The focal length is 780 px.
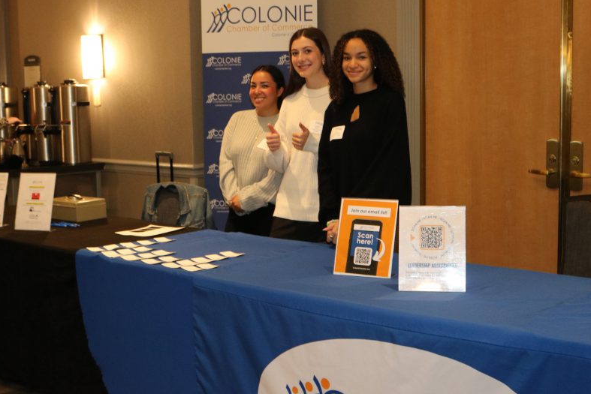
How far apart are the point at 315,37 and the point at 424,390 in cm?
180

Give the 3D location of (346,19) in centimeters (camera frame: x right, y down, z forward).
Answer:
(33, -114, 498)

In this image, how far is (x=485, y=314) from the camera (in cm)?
188

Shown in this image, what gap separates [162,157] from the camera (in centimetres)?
561

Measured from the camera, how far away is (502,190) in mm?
4439

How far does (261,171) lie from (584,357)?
89.8 inches

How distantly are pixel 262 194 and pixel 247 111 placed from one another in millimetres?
458

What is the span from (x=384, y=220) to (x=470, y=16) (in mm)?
2513

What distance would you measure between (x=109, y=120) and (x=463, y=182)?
2833 millimetres

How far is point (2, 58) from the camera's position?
723 centimetres

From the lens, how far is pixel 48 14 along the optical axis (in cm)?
629

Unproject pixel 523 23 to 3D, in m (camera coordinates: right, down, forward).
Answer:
(1.24, -0.95, 4.27)

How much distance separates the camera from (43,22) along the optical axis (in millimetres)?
6333

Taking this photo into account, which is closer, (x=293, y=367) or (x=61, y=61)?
(x=293, y=367)

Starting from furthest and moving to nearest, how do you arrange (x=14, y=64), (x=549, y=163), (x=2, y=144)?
(x=14, y=64), (x=2, y=144), (x=549, y=163)

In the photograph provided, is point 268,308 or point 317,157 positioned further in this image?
point 317,157

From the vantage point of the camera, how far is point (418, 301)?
202 cm

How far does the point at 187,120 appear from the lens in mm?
5378

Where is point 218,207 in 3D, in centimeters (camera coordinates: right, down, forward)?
(-50, 7, 509)

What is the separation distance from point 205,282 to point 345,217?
1.54 ft

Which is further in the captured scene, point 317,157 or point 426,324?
point 317,157

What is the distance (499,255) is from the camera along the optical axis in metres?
4.50

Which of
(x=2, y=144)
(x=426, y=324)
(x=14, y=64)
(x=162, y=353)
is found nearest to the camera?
(x=426, y=324)
